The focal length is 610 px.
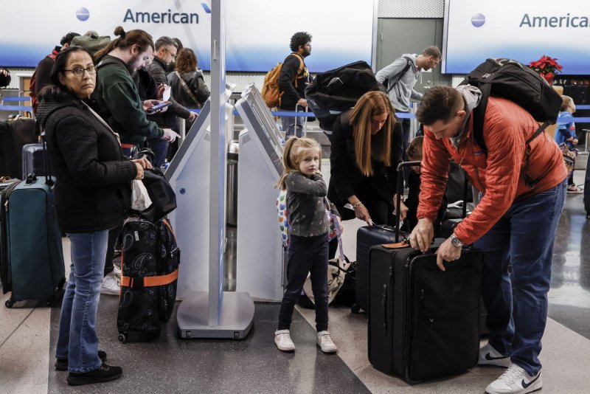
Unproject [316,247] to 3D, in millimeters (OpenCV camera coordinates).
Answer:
(102, 245, 2969)

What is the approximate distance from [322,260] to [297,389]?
0.66 meters

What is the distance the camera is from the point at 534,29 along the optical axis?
39.4 feet

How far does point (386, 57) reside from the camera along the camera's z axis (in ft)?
39.5

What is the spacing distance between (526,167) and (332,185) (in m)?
1.42

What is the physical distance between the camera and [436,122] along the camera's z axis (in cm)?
228

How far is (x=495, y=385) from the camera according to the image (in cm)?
258

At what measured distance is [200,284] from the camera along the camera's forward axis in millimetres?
3723

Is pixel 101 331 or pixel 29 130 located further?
pixel 29 130

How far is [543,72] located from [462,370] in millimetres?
5567

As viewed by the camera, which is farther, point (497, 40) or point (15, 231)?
point (497, 40)

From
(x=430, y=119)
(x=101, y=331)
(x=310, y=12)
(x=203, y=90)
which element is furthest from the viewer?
(x=310, y=12)

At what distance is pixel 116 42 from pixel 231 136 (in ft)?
7.34

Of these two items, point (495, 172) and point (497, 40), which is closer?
point (495, 172)

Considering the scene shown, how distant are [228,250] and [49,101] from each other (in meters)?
2.58

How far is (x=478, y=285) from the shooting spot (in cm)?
269

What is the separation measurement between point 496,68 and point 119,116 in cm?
207

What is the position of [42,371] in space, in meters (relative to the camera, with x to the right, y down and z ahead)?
(-1.13, 0.78, 2.75)

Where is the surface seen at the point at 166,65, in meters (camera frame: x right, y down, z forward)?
(-1.18, -1.20, 5.61)

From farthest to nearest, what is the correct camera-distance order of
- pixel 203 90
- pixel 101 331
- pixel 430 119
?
1. pixel 203 90
2. pixel 101 331
3. pixel 430 119

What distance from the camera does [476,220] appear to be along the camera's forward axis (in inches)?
92.5

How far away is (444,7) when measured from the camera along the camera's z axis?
470 inches

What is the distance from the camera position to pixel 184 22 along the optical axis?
11.7 m
